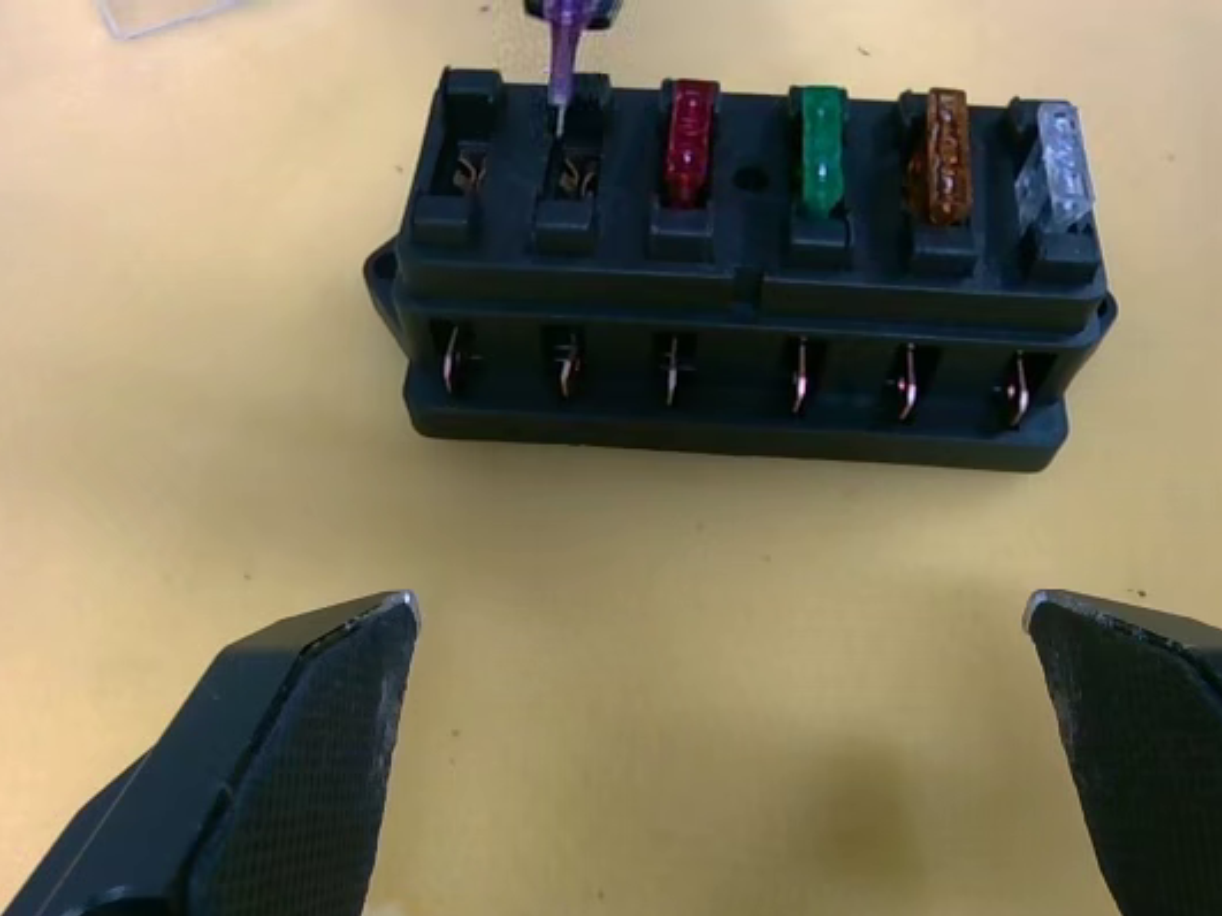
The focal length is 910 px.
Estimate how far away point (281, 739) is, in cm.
6.7
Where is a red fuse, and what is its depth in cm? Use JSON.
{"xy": [693, 97], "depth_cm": 11.6}
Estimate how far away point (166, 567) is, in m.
0.124
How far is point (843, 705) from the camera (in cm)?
11.6
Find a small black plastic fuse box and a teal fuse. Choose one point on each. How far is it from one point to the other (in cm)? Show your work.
Small black plastic fuse box: at (564, 309), depth: about 11.6 cm
Teal fuse: at (820, 104), depth: about 11.7 cm
Gap across the image: about 4.3 cm
Depth gap = 11.7 - 11.6 = 0.1 cm
Straight-line distance = sqrt(gap across the image^2 + depth gap^2) = sqrt(4.3^2 + 0.1^2) = 4.3 cm
